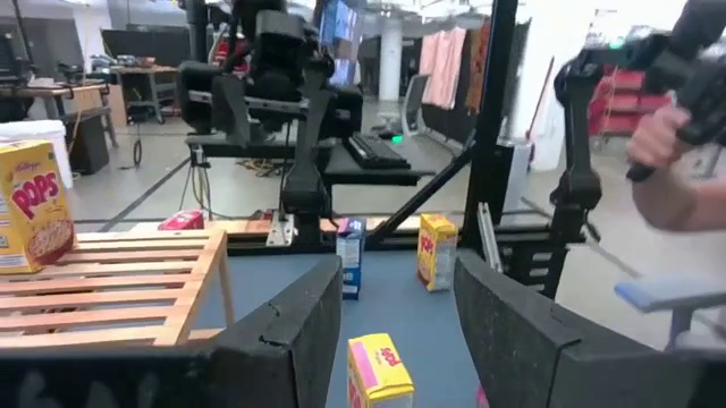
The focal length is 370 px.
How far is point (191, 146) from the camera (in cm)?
115.0
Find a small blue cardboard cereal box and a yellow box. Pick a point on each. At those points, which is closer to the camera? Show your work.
Small blue cardboard cereal box: pixel (352, 231), depth: about 59.0 cm
Yellow box: pixel (36, 220), depth: about 36.4 cm
Depths: 36.4 < 59.0
Answer: yellow box
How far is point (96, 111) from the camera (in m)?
3.95
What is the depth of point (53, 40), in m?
4.33
